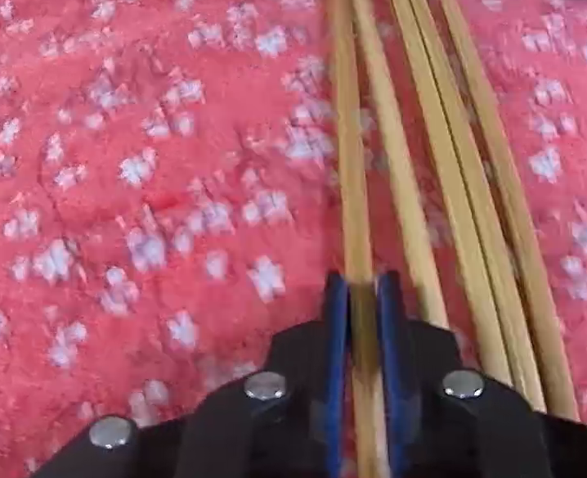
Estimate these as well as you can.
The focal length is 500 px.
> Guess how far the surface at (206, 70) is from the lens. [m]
0.173 meters.
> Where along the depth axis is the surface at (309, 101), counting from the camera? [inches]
6.5 inches.
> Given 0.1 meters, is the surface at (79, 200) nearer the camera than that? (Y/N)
N.
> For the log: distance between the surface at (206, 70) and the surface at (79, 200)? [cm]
6.5 centimeters.
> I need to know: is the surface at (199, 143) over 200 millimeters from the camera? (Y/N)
N.
